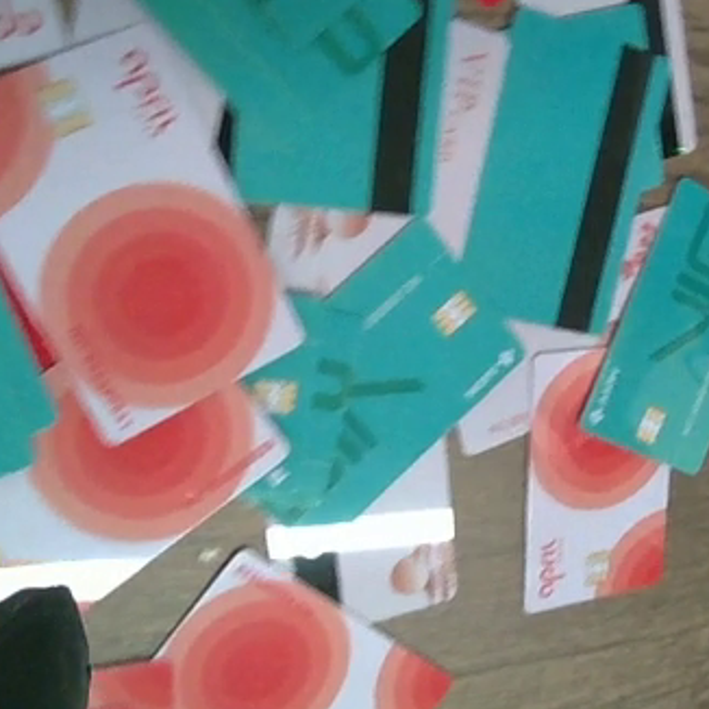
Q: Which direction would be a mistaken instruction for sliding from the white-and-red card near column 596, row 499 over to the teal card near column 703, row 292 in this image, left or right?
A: left
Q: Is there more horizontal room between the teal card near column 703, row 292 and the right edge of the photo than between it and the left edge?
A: no
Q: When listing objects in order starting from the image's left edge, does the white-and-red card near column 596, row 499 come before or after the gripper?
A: after
